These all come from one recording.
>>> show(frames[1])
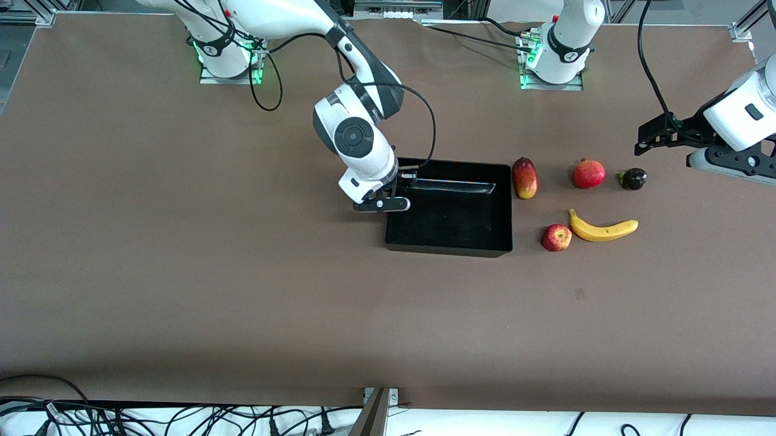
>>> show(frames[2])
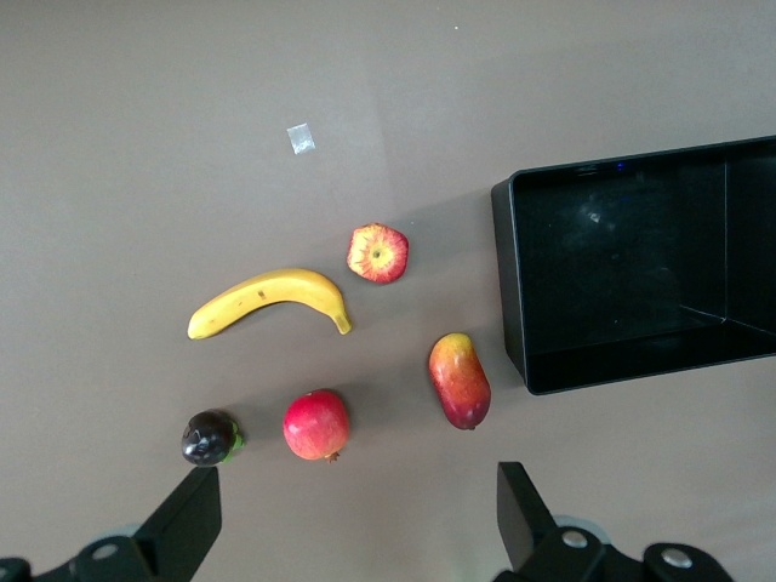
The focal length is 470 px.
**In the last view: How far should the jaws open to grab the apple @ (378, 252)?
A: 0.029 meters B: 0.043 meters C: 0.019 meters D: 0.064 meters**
D

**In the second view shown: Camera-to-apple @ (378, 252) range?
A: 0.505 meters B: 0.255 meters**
A

